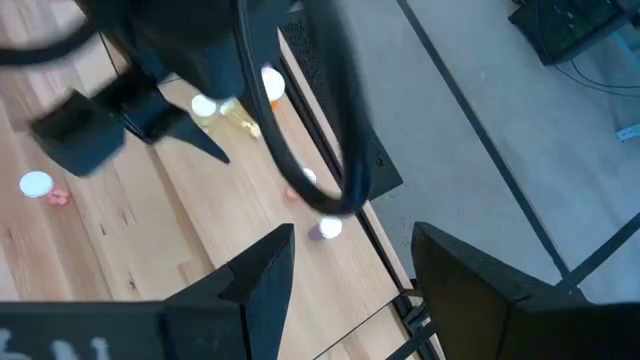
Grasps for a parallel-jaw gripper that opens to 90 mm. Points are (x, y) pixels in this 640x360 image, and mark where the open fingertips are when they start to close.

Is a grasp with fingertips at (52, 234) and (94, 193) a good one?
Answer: No

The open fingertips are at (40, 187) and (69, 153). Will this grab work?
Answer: No

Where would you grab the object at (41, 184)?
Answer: [[30, 208], [65, 176]]

